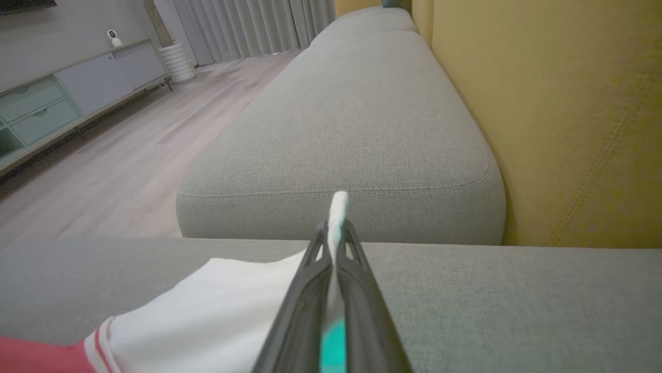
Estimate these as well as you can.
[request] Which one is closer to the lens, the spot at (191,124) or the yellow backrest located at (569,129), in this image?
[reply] The yellow backrest located at (569,129) is in front.
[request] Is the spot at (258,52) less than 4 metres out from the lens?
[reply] yes
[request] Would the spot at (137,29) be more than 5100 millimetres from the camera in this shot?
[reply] no
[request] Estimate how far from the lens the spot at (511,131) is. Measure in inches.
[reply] I'd estimate 14.8 inches.
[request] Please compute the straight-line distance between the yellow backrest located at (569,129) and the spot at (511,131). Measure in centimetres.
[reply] It comes to 12.1 centimetres.
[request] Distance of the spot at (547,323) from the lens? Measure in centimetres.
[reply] Roughly 16.1 centimetres from the viewpoint.
